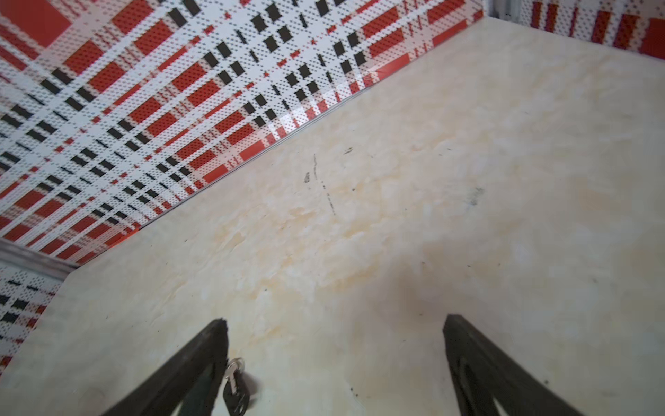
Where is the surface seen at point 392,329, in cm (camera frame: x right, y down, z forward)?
(4.6, 9.7, 19.1)

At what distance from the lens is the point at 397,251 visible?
0.749 ft

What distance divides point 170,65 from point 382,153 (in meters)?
0.416

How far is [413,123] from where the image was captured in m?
0.327

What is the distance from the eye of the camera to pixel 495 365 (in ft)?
0.223

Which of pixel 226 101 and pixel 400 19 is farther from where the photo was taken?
pixel 226 101

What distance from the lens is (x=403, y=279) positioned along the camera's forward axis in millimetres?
210

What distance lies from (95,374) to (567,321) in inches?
21.68

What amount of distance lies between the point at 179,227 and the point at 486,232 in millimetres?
531

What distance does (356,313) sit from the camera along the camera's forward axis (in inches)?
8.33

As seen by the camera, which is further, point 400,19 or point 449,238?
point 400,19

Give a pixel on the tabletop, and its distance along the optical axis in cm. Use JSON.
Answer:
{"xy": [396, 216], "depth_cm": 25.2}

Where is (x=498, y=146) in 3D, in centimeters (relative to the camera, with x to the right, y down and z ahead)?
(16.9, -5.5, 24.3)

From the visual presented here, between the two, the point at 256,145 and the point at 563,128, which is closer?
the point at 563,128

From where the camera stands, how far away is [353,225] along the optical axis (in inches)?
10.71

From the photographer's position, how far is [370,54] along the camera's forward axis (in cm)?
46.5

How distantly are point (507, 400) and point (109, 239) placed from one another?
0.899 m

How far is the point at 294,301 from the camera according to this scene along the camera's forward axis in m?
0.249
